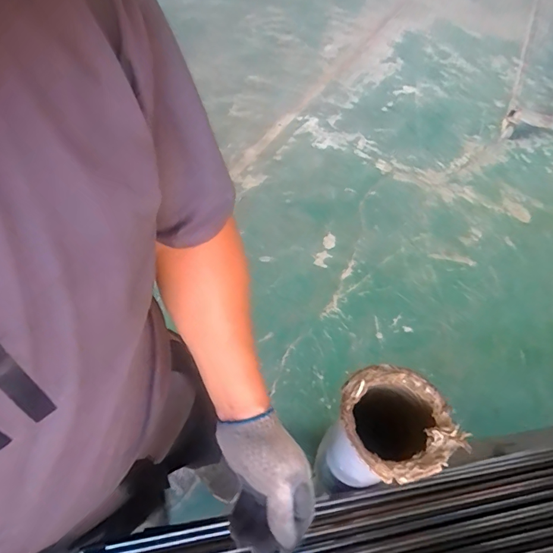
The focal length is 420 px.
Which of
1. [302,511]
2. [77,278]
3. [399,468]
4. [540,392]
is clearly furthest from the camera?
[540,392]

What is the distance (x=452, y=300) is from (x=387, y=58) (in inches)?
54.56

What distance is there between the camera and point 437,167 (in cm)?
188.0

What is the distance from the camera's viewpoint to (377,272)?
5.442ft

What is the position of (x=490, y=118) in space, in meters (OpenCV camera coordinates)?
(1.023, -0.753, 1.985)

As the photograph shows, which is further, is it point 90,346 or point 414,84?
point 414,84

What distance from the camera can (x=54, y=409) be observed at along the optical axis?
25.5 cm

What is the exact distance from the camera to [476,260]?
1.670m

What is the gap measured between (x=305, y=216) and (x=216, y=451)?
0.998 m

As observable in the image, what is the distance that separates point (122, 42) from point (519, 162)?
83.81 inches

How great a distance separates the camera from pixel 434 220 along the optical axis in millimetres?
1777

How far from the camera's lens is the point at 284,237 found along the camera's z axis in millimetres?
1702

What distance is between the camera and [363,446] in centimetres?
36.4

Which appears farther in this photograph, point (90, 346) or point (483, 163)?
point (483, 163)

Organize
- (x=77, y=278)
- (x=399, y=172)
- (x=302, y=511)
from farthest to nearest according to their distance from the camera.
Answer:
(x=399, y=172)
(x=302, y=511)
(x=77, y=278)

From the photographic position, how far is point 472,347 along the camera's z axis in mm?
1523

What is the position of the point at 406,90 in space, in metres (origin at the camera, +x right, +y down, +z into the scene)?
(0.647, -0.926, 2.072)

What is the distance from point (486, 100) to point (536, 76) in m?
0.502

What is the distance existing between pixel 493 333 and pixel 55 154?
65.02 inches

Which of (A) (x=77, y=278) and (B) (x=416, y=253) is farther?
(B) (x=416, y=253)

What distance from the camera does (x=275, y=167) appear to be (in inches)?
75.37

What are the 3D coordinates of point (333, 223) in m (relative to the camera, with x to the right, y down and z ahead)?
(0.241, -0.225, 1.763)

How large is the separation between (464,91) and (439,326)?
1333 mm
